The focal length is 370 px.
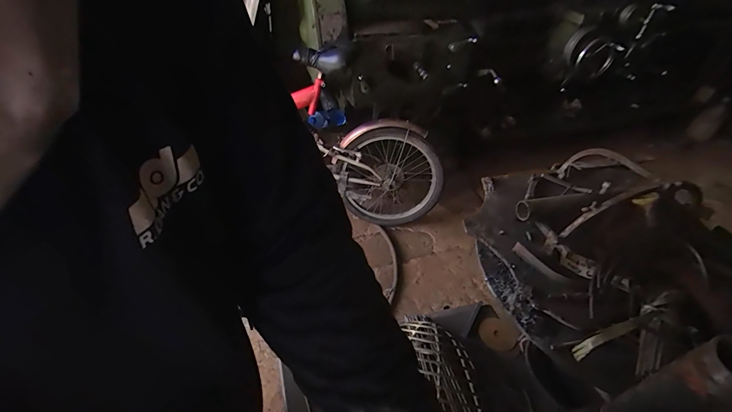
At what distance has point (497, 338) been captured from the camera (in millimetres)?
797

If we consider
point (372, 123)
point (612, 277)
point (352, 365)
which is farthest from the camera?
point (372, 123)

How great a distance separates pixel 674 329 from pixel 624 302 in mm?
57

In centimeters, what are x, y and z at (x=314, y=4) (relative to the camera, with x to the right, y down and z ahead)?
(-19.5, -75.6, 138.8)

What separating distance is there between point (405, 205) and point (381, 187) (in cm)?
17.0

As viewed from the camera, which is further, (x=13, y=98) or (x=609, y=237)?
(x=609, y=237)

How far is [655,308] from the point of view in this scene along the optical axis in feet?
1.539

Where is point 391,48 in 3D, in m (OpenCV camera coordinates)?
(0.102, -0.626, 1.470)

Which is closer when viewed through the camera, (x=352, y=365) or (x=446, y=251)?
(x=352, y=365)

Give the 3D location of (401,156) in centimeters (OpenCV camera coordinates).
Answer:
(15.1, -20.9, 157.2)

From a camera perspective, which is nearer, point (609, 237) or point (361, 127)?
point (609, 237)

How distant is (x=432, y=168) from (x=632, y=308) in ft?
3.706

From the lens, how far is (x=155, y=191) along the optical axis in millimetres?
182

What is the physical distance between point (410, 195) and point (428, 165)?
0.591 ft

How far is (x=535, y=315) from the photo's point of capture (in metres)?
0.499

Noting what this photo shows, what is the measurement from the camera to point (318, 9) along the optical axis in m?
1.391

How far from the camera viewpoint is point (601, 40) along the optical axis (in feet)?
4.797

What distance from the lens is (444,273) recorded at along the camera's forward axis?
1.603 meters

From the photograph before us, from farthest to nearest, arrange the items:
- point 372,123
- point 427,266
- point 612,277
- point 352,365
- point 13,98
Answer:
1. point 427,266
2. point 372,123
3. point 612,277
4. point 352,365
5. point 13,98

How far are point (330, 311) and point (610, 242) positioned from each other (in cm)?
53.7

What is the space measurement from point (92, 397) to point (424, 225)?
1657mm

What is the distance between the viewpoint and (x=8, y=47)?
103 millimetres

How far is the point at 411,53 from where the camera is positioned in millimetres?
1466
